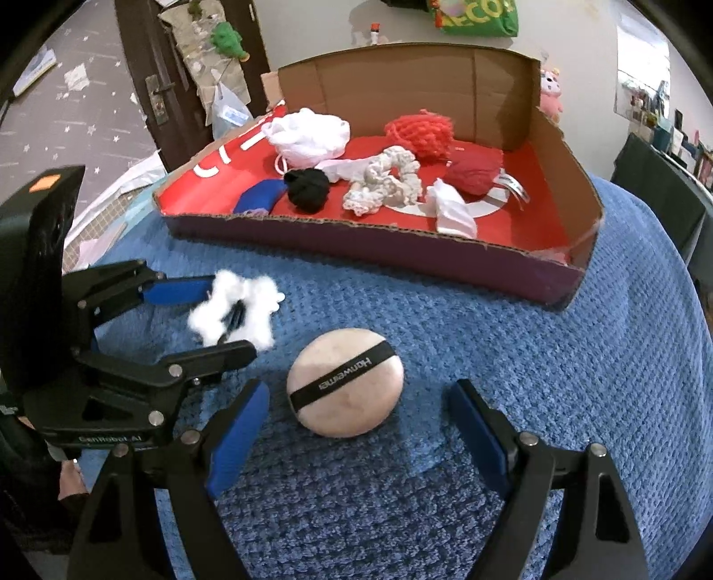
If the round beige powder puff near (345,383) is ranked as less distant from the camera than the dark red knit toy near (424,134), is that ranking wrong or correct? Answer: correct
Consider two claims. First: the dark red knit toy near (424,134) is farther from the lens than the round beige powder puff near (345,383). Second: the round beige powder puff near (345,383) is farther from the lens than the dark red knit toy near (424,134). Which one is correct, the first claim or the second claim? Answer: the first claim
